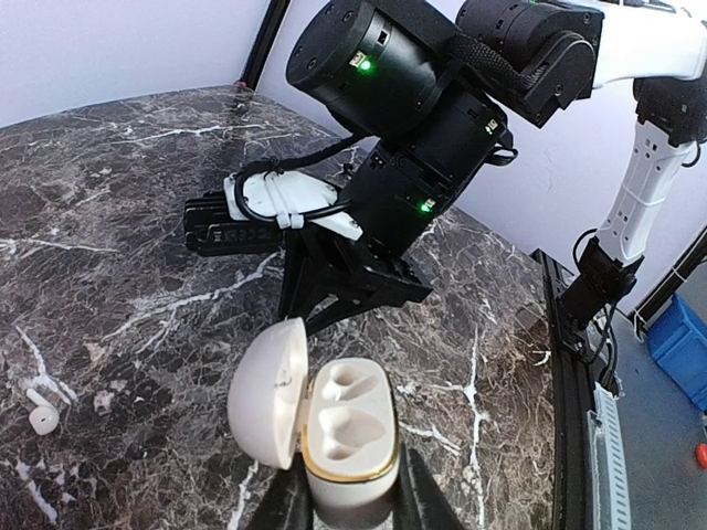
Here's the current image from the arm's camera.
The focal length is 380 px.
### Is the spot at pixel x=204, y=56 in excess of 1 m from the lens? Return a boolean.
false

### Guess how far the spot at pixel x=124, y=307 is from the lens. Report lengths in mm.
236 mm

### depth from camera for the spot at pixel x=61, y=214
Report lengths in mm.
265 mm

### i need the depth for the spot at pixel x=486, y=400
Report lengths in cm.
31.8 cm

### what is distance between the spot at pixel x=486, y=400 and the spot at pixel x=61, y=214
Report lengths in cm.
41.7 cm

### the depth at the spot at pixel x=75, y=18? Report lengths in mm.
333 mm

